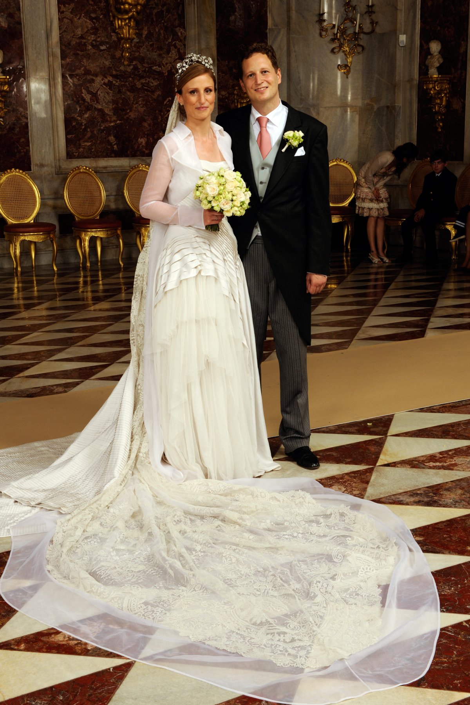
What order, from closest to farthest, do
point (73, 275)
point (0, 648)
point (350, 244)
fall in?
1. point (0, 648)
2. point (73, 275)
3. point (350, 244)

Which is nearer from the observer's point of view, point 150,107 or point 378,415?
point 378,415

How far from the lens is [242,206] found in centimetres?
299

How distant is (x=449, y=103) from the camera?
1139cm

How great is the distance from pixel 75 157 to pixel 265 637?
9999mm

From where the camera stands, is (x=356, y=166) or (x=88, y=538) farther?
(x=356, y=166)

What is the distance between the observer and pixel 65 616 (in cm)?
224

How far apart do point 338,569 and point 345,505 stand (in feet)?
1.55

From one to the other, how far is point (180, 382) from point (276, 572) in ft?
3.14

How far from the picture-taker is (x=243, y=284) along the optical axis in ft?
11.0

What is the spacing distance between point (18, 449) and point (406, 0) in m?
10.5

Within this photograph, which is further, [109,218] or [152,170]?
[109,218]

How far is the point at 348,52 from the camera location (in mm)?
12055

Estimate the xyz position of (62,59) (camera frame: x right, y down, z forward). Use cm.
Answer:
(-234, -397, 1077)

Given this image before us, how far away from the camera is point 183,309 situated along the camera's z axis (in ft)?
10.3

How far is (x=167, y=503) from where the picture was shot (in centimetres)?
295

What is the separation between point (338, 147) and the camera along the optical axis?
12445mm

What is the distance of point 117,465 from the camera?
3.14 m

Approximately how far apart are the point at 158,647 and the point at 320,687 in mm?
446

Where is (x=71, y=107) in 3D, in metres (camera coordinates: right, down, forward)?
(-2.25, -3.37, 10.98)

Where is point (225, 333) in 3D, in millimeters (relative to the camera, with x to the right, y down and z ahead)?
(-38, -76, 3186)

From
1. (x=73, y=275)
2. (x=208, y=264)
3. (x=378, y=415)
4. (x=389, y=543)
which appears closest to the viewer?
(x=389, y=543)

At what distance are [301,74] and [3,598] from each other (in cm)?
1115
